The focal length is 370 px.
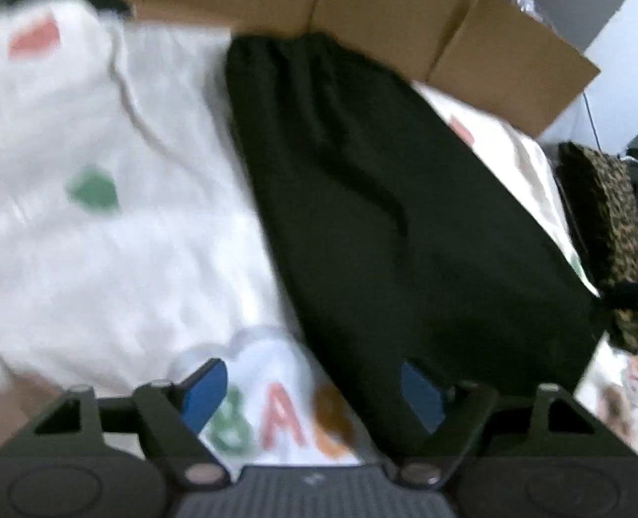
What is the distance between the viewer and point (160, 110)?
1.127 ft

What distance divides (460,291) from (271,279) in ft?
0.582

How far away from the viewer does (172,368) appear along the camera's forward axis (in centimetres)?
24.3

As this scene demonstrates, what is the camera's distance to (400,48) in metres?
0.480

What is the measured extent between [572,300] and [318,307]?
13.42 inches

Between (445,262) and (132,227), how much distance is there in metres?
0.287

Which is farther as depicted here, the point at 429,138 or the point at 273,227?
the point at 429,138

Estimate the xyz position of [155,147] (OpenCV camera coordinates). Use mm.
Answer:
(-159, -110, 323)

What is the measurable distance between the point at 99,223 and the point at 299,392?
0.215 metres

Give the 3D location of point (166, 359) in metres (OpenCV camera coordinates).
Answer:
(-0.110, 0.073, 0.244)

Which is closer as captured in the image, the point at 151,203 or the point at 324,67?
the point at 151,203

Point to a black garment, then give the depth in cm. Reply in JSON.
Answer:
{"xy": [381, 205], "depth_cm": 34.8}

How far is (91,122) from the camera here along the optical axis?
30.7 centimetres

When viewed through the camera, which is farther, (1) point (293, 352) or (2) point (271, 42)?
(2) point (271, 42)

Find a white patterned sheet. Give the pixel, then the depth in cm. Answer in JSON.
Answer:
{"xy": [68, 235], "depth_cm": 25.4}

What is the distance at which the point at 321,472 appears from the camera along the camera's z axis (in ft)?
0.204

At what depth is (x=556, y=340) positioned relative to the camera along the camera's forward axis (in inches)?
13.26

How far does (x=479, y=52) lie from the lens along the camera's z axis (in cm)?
44.3

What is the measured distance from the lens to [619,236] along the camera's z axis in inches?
16.85
